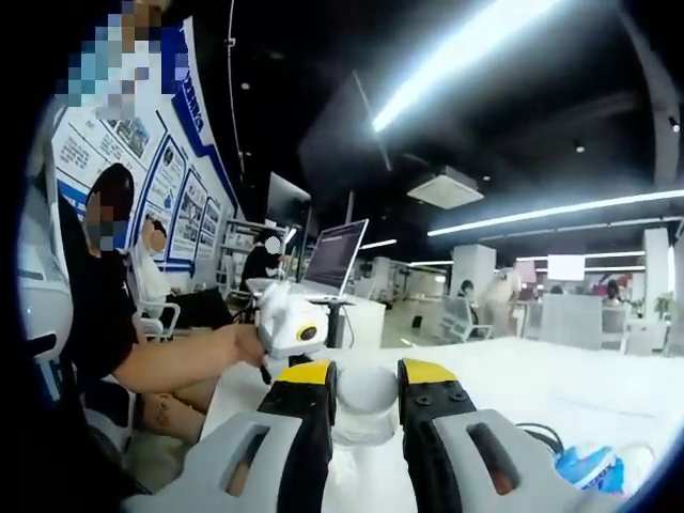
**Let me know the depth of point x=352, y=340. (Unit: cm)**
~189.0 cm

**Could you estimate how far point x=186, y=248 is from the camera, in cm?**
~228.6 cm

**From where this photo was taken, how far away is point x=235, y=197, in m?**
~4.401 m

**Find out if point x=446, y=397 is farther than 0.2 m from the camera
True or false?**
false

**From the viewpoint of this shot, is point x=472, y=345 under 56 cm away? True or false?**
false

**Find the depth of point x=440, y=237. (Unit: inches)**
~217.8 in

